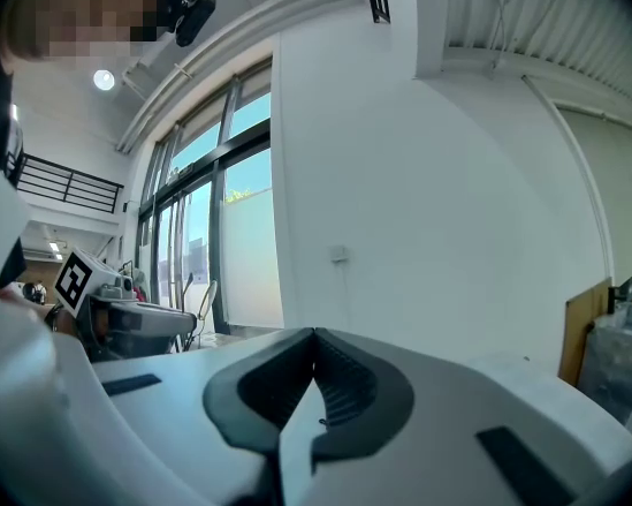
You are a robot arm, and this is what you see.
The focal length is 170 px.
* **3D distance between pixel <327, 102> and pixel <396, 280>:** 1.28 meters
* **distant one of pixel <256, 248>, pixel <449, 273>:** Pixel <256, 248>
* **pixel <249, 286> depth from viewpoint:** 1.48 meters
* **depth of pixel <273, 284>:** 1.39 meters
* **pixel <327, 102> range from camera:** 1.01 meters
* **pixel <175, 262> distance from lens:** 1.89 meters
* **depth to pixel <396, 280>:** 0.80 meters
